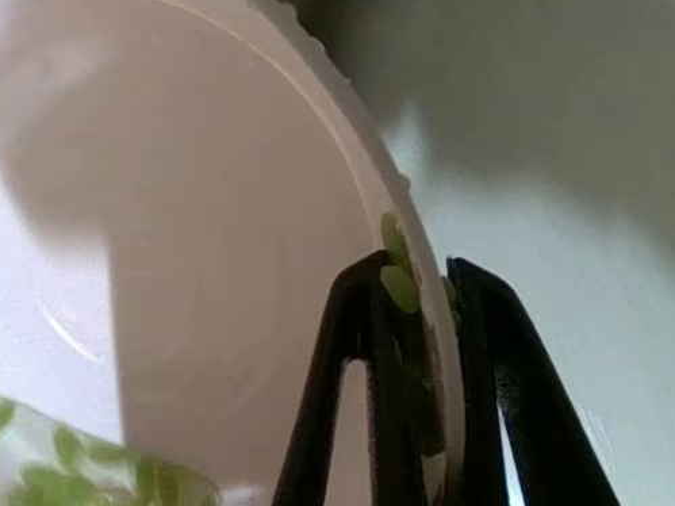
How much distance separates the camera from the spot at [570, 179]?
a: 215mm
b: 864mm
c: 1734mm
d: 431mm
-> d
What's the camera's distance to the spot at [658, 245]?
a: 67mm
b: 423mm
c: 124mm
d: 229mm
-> b
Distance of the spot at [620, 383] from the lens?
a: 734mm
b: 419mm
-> b
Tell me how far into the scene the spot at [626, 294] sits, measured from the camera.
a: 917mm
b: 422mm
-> b
